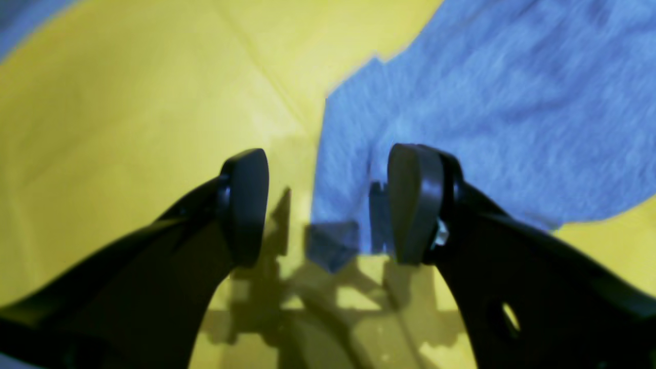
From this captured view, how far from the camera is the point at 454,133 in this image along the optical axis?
7.30 inches

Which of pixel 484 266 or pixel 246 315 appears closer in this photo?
pixel 484 266

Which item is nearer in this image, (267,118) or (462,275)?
(462,275)

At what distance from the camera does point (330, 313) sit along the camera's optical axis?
17.1 cm

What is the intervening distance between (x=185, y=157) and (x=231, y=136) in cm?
3.6

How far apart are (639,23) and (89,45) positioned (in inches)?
16.46

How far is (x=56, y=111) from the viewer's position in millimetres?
222

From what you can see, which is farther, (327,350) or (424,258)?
(327,350)

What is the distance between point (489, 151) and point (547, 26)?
3.90 inches

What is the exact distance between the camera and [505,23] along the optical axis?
0.635ft

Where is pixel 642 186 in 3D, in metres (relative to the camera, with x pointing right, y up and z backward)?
(0.186, 0.001, -0.164)

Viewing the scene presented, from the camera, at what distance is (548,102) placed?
7.04 inches

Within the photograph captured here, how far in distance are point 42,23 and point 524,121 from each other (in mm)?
408

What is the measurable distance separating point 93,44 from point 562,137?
0.365 metres

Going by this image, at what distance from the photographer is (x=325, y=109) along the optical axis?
0.642ft

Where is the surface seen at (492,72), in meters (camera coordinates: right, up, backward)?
(0.106, 0.077, -0.185)

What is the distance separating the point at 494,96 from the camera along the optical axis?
0.182m

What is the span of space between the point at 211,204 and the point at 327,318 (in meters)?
0.122

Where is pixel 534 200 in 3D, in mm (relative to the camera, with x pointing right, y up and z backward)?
(124, -8, -171)

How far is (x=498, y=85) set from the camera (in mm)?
183

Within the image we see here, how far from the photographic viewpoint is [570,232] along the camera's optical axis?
6.50 inches
